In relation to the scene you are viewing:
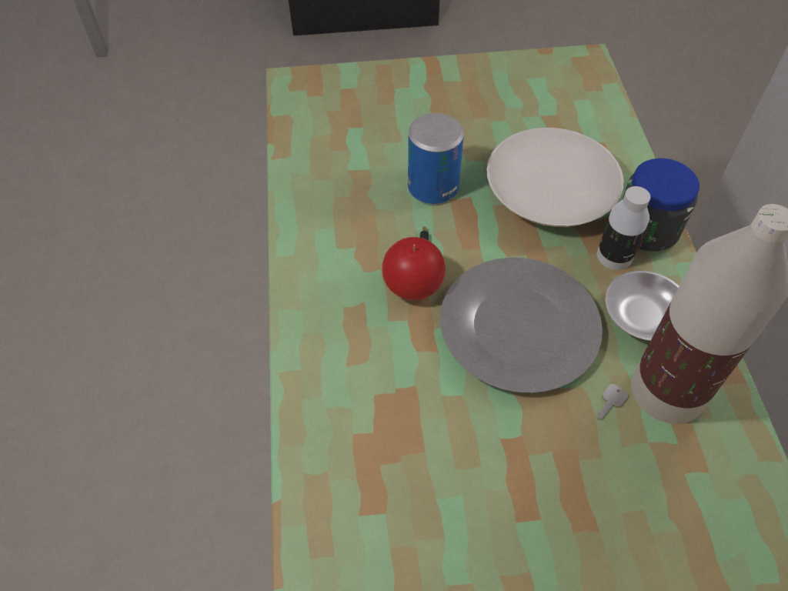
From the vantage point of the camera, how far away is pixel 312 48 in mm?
2580

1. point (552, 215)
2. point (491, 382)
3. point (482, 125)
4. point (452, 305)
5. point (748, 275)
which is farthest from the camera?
point (482, 125)

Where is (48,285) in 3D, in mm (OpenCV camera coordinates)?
(-934, -26, 1996)

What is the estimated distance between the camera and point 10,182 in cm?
221.8

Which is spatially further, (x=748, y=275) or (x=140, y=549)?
(x=140, y=549)

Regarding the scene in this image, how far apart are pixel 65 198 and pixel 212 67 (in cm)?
69.7

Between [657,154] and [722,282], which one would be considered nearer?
[722,282]

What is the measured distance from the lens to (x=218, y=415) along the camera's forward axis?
5.808 feet

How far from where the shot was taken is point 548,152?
43.17 inches

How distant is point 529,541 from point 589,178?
1.765ft

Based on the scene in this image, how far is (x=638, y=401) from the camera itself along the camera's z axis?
0.869 metres

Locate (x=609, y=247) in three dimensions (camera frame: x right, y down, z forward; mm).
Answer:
(280, -63, 961)

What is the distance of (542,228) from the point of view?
102.9 centimetres

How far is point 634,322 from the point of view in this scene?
3.062 feet

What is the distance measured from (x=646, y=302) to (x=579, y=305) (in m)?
0.089

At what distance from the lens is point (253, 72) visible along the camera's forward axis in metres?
2.508

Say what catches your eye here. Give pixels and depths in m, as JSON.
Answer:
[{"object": "key", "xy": [612, 399], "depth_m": 0.873}, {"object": "plate", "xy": [521, 325], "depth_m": 0.932}]

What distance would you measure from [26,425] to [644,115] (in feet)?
6.538
